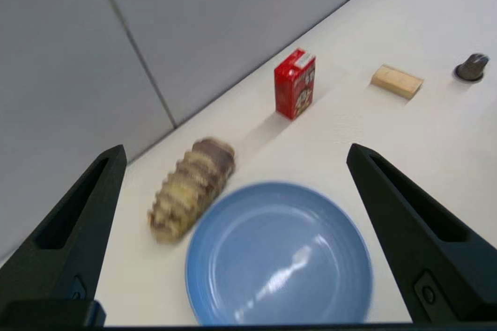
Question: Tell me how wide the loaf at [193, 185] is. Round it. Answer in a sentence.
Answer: To fit around the loaf at [193, 185], the fingers should spread 7cm.

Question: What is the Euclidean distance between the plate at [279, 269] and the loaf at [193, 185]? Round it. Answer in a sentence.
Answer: The real-world distance between the plate at [279, 269] and the loaf at [193, 185] is approximately 14cm.

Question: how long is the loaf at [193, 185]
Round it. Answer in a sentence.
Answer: Lengthwise, the loaf at [193, 185] comes in at around 15cm.

